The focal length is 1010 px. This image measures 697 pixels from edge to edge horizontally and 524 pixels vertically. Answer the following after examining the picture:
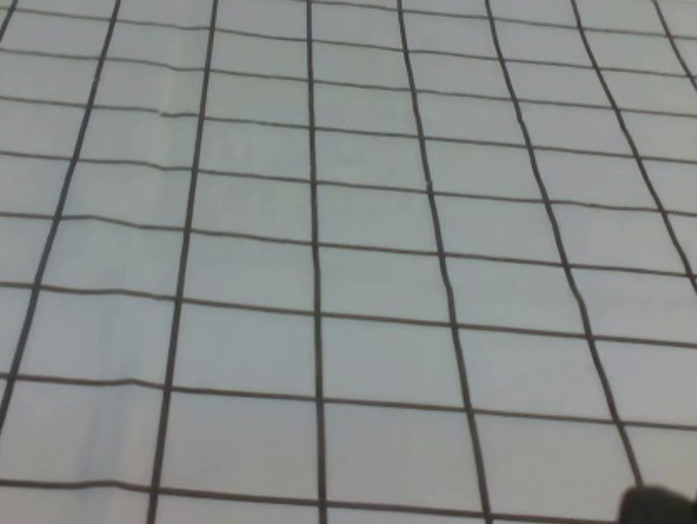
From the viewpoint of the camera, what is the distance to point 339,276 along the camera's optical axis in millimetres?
377

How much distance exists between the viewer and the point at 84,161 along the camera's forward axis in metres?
0.406

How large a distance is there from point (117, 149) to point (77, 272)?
3.10 inches

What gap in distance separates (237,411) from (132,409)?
0.033m

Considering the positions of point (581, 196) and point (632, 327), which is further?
point (581, 196)

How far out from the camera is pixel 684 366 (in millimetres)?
371

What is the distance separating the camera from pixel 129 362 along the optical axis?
327 millimetres

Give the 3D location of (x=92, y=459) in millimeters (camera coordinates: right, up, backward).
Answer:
(-76, -59, -296)

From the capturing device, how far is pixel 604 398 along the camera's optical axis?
352mm

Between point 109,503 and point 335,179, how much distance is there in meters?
0.185

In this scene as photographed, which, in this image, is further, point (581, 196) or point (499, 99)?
point (499, 99)

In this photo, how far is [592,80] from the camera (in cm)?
52.2

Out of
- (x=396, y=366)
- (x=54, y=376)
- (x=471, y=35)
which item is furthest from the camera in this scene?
(x=471, y=35)

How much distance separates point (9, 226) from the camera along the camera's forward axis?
14.54 inches

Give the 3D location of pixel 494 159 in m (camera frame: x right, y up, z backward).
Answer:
(0.064, 0.045, -0.455)

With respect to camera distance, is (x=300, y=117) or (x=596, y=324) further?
(x=300, y=117)

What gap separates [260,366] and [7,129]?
0.536ft

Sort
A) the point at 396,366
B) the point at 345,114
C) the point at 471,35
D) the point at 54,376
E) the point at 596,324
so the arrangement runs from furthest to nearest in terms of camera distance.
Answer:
the point at 471,35
the point at 345,114
the point at 596,324
the point at 396,366
the point at 54,376

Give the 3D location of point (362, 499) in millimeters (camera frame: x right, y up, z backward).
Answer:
(4, -71, -302)

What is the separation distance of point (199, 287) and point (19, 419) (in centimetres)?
8.3

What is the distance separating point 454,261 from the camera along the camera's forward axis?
39.5cm

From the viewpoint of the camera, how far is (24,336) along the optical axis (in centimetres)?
32.9

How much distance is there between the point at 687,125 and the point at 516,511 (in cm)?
26.3
